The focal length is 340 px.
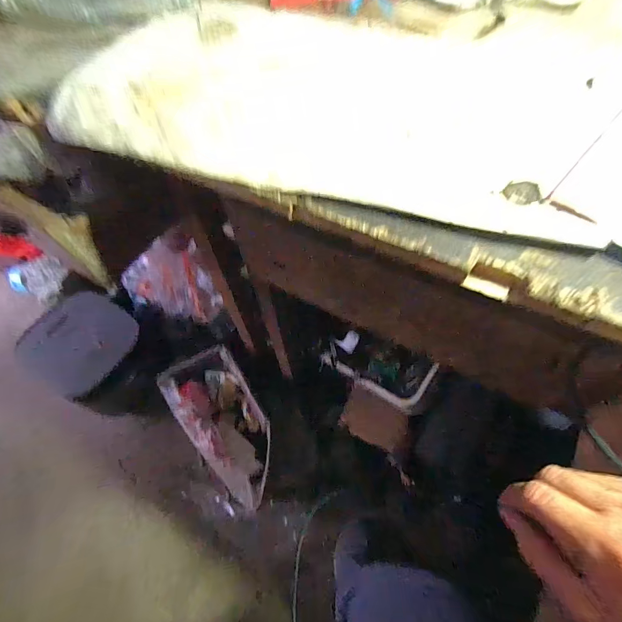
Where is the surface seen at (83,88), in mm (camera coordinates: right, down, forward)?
(-250, -245, 378)

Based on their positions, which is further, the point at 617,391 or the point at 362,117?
the point at 617,391

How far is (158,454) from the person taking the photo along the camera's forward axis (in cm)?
98.1

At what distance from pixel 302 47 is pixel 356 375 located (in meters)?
0.59

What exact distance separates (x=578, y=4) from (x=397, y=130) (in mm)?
290

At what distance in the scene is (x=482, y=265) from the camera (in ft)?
0.79

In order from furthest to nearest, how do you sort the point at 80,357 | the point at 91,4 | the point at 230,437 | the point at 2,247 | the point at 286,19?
the point at 2,247 > the point at 80,357 > the point at 230,437 > the point at 91,4 > the point at 286,19

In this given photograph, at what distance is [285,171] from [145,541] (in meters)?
1.04

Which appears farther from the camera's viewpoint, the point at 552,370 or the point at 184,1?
the point at 552,370

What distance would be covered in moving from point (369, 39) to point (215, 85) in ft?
0.63

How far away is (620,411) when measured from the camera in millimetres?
465

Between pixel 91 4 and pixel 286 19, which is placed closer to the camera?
pixel 286 19

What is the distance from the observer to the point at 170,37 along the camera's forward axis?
424mm

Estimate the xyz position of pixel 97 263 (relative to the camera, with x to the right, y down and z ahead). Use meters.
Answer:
(-0.272, -0.061, 0.438)

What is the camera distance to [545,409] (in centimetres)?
55.8

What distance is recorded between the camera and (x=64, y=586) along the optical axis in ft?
2.88

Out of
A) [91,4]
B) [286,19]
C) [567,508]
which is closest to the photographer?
[567,508]

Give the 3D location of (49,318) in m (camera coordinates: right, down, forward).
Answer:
(-0.732, 0.022, 0.959)

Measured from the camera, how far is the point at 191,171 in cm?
31.1

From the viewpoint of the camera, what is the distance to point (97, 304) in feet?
3.15

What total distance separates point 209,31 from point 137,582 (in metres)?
1.19

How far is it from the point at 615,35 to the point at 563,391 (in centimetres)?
45.6

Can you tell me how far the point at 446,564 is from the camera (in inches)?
25.21
